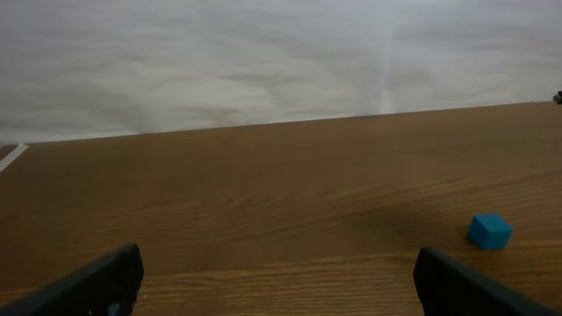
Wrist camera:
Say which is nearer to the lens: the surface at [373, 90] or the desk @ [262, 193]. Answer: the desk @ [262, 193]
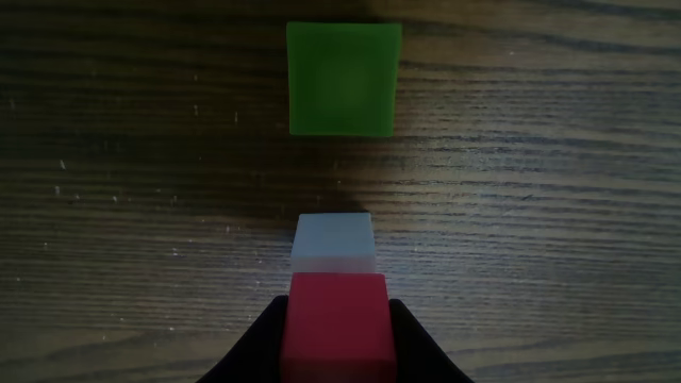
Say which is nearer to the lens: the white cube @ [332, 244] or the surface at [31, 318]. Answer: the white cube @ [332, 244]
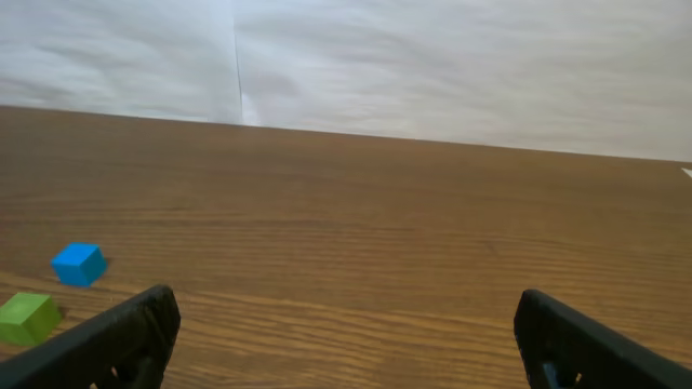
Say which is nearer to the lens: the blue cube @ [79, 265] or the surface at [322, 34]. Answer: the blue cube @ [79, 265]
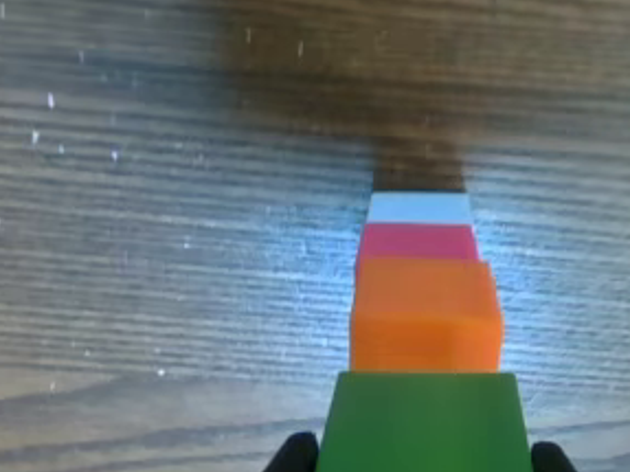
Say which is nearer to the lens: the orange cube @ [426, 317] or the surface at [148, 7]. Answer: the orange cube @ [426, 317]
